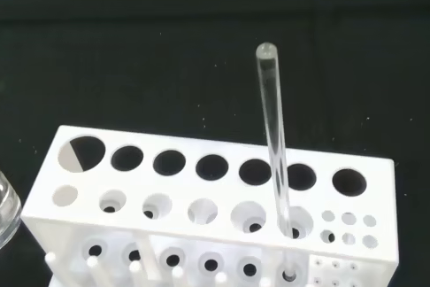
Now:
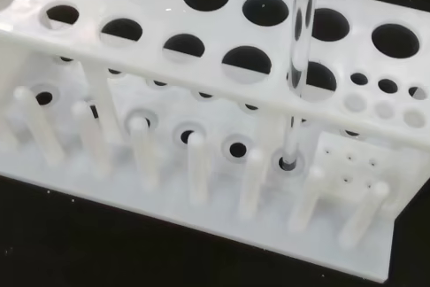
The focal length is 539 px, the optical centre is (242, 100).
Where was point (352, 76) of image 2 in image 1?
[323, 214]
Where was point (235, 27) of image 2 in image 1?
[236, 188]
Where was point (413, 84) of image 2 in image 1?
[366, 215]
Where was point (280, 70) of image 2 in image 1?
[272, 218]
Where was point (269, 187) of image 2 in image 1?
out of view
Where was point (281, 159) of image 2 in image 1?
[284, 273]
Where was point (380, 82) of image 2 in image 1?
[342, 216]
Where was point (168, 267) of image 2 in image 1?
out of view
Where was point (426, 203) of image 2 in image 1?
out of view
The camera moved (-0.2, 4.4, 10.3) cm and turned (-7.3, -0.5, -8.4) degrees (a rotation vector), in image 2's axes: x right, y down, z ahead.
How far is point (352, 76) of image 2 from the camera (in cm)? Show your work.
Same point in image 1: (323, 214)
Lens distortion: small
Without the rotation = (323, 214) rotated by (7.3, 0.5, 8.4) degrees = (314, 155)
Parallax in y = 155 − 76 = 79 px
Pixels from centre = 155 − 100 = 55 px
Depth = (focal length × move down − pixels from centre × move ahead) / parallax = (539 × 4.4 − 55 × 10.3) / 79 = (2371.6 − 566.5) / 79 = 1805.1 / 79 = 22.8 cm
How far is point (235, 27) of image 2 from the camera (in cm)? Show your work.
Same point in image 1: (236, 188)
Lens distortion: small
Without the rotation = (236, 188) rotated by (7.3, 0.5, 8.4) degrees = (233, 117)
Parallax in y = 117 − 27 = 90 px
Pixels from centre = 117 − 100 = 17 px
Depth = (focal length × move down − pixels from centre × move ahead) / parallax = (539 × 4.4 − 17 × 10.3) / 90 = (2371.6 − 175.1) / 90 = 2196.5 / 90 = 24.4 cm
